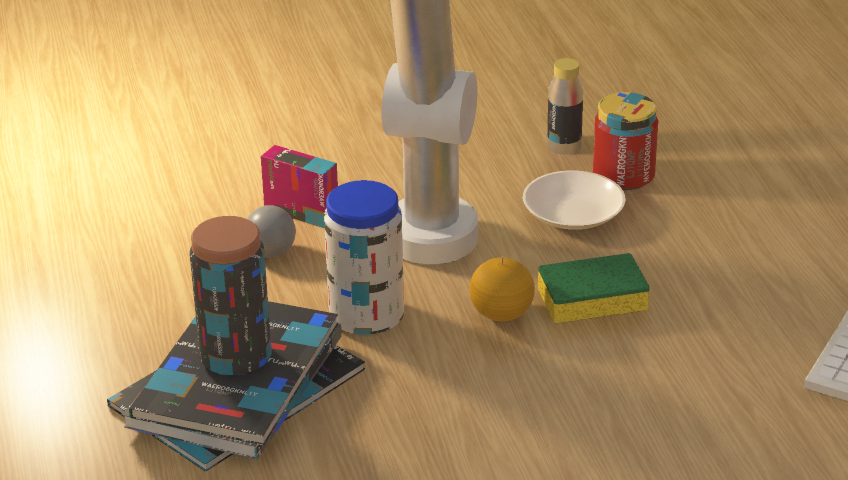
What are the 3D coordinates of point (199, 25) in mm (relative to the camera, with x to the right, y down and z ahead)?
(-311, -297, 2658)

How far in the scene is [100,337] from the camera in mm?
2059

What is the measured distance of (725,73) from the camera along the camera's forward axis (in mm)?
2522

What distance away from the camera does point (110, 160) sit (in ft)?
7.750

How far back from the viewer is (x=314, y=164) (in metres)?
2.204

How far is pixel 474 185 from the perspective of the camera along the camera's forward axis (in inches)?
90.62

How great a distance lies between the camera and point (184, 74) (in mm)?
2542

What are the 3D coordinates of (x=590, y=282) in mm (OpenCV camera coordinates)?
(180, 46, 2075)

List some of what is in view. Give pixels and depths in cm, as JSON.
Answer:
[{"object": "book", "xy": [236, 397], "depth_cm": 190.7}, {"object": "sponge", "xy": [593, 288], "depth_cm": 206.6}]

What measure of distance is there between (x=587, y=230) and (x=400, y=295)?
282 mm

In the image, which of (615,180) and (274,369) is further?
(615,180)

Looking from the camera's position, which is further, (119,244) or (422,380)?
(119,244)

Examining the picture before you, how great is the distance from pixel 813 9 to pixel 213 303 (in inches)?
45.40

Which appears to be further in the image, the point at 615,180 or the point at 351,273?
the point at 615,180

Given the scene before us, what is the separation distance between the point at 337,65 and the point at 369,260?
62.0cm

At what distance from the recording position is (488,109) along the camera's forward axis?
2453mm

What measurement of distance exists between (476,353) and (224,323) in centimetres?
28.8

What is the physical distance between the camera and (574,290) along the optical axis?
2064mm
